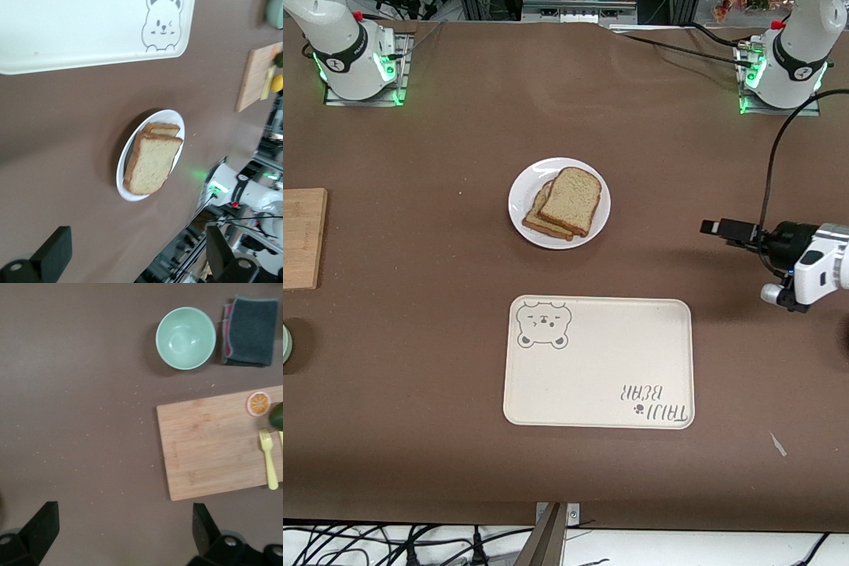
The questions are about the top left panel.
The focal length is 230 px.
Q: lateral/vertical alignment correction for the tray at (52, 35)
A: 11.4 cm left, then 18.5 cm up.
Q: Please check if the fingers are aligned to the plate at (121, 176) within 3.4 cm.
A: No.
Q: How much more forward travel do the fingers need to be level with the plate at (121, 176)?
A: Approx. 30.3 cm.
